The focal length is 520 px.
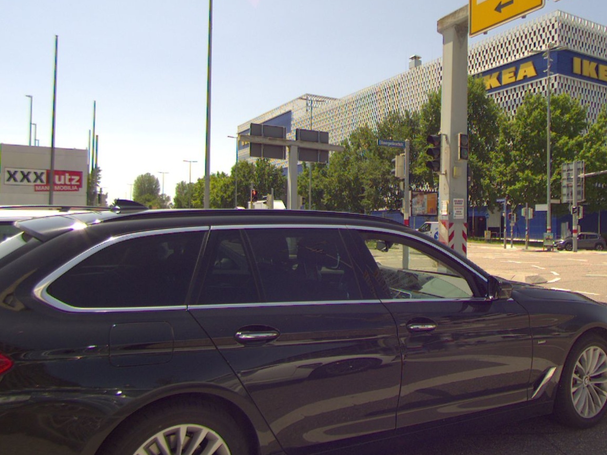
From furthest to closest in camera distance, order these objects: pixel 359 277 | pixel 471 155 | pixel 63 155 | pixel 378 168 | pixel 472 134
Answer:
pixel 378 168, pixel 472 134, pixel 471 155, pixel 63 155, pixel 359 277

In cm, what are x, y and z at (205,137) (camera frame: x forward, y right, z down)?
(2334, -440, -387)

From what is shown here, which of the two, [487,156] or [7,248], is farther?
[487,156]

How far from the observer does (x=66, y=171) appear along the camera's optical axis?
34.4 m

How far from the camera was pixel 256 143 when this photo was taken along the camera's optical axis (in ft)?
91.3

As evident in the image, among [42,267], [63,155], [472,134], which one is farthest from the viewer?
[472,134]

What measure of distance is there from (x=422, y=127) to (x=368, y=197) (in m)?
13.0

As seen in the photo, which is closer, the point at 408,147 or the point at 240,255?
the point at 240,255

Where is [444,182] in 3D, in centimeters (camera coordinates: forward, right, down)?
(1117, 310, -94)

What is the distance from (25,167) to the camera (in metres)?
33.6

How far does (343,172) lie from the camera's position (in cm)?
7949

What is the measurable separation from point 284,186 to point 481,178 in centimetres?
3257

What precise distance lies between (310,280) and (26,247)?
217 cm

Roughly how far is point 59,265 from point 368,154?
251ft

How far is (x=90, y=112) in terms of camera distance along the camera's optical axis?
44.7 m

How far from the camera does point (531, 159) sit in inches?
1995

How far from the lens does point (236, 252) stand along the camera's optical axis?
267 cm

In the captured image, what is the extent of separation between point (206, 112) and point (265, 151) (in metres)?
5.39

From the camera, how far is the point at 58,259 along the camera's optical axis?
2223 mm

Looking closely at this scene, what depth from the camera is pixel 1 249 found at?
2304 mm

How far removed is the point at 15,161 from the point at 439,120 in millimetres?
30586

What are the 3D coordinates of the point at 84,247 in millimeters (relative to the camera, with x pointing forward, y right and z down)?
(2280, -945, 84)
